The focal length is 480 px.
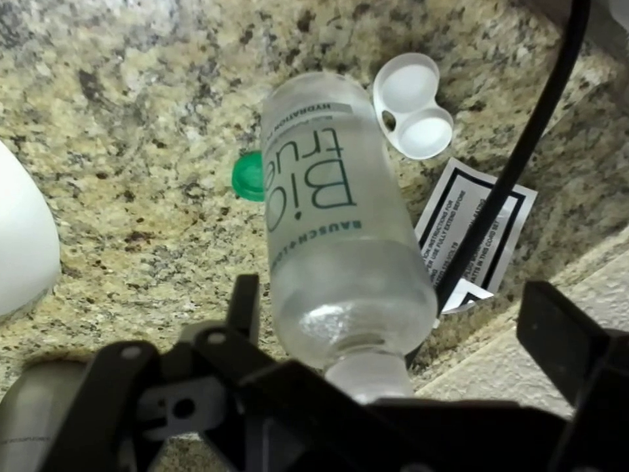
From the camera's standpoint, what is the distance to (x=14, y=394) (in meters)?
0.400

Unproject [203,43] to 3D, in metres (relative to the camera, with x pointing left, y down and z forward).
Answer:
(0.051, -0.089, 0.221)

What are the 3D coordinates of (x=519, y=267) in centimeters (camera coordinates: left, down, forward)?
(-11.2, 1.7, 26.4)

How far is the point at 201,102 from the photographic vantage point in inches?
9.65

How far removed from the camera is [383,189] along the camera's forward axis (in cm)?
18.6

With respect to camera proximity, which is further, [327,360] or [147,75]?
[147,75]

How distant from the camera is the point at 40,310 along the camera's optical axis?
369mm

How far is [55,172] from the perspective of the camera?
270 millimetres

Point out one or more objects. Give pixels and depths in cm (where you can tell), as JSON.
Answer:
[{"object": "green cap", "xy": [247, 177], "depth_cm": 28.2}, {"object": "bottle", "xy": [338, 210], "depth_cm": 17.5}, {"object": "black cord", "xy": [515, 164]}]

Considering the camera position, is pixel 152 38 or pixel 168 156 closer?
pixel 152 38

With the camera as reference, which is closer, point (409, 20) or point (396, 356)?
point (396, 356)

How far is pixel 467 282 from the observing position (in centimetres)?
24.9

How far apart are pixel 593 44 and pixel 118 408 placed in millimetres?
262

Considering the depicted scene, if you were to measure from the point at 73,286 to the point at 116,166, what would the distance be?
129mm

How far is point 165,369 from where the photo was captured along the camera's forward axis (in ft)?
0.359

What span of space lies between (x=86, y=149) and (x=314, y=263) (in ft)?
0.548

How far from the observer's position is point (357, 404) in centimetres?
8.6

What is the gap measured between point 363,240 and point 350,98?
82 millimetres
